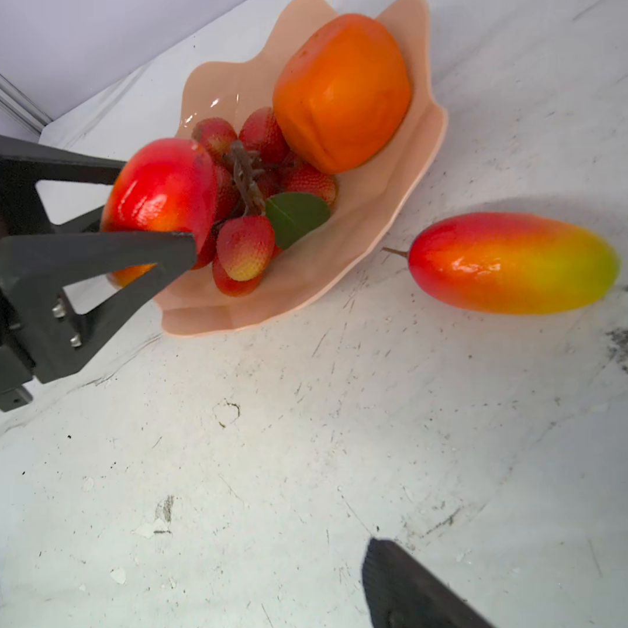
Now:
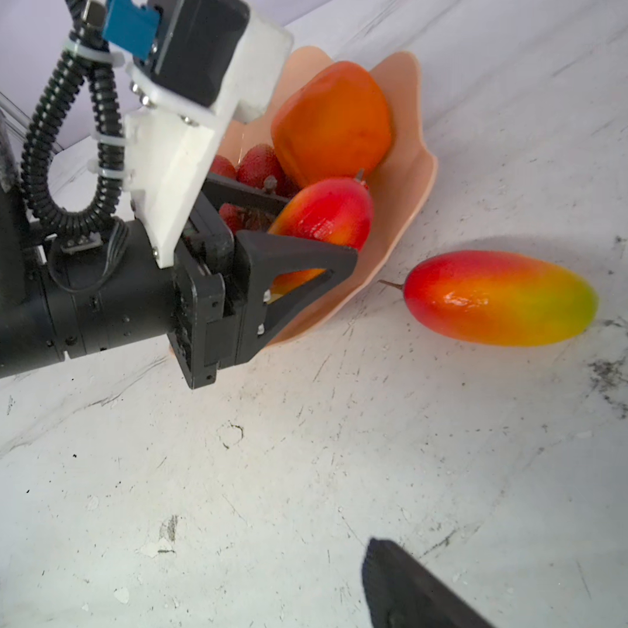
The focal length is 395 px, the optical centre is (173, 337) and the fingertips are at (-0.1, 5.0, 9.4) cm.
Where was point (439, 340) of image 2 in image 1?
[446, 310]
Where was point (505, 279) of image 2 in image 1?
[519, 242]
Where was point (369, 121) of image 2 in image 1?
[390, 78]
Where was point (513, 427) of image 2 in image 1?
[523, 401]
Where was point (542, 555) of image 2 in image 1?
[551, 534]
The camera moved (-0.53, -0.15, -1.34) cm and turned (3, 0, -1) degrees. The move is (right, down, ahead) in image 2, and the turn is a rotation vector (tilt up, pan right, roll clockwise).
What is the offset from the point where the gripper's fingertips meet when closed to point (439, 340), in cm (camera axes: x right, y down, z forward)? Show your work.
Same point in image 1: (446, 310)
Lens distortion: small
Without the rotation = (446, 310) rotated by (-3, 0, 1) degrees = (446, 335)
Shift in x = 446 - 439 = 7 px, too small to triangulate
Depth: about 24.4 cm
Right of the camera = (x - centre x) * depth / focal length = (439 - 173) * 24.4 / 395 = 16.4 cm
Down from the camera = (y - centre y) * depth / focal length = (340 - 337) * 24.4 / 395 = 0.2 cm
Offset = (right, down, depth) - fingertips = (16.4, 0.2, 24.4) - (-0.1, 5.0, 9.4) = (16.5, -4.8, 15.0) cm
Between the fingers? no
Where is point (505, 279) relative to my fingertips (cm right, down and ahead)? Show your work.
Same point in image 1: (519, 242)
Lens distortion: small, but non-square pixels can throw off triangulation
Depth: about 19.4 cm
Right of the camera = (x - centre x) * depth / focal length = (505 - 173) * 19.4 / 395 = 16.3 cm
Down from the camera = (y - centre y) * depth / focal length = (279 - 337) * 19.4 / 395 = -2.8 cm
Offset = (right, down, depth) - fingertips = (16.3, -2.8, 19.4) - (-0.1, 5.0, 9.4) = (16.4, -7.8, 10.0) cm
Between the fingers? no
